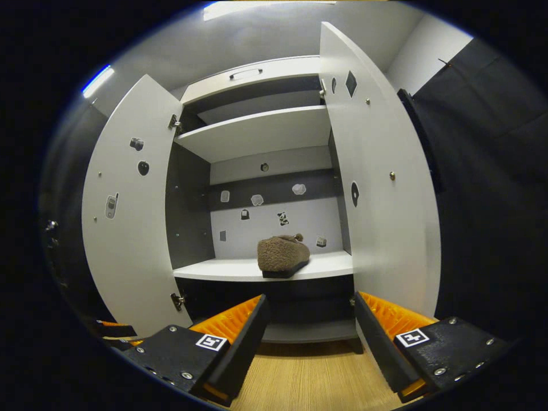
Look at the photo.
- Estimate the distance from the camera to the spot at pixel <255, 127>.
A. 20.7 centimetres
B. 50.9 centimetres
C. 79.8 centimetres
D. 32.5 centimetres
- B
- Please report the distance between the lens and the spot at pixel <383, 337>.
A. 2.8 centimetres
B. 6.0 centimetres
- B
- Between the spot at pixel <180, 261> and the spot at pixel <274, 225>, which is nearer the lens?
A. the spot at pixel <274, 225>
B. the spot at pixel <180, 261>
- B
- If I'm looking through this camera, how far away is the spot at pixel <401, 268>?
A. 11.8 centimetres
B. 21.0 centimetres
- A
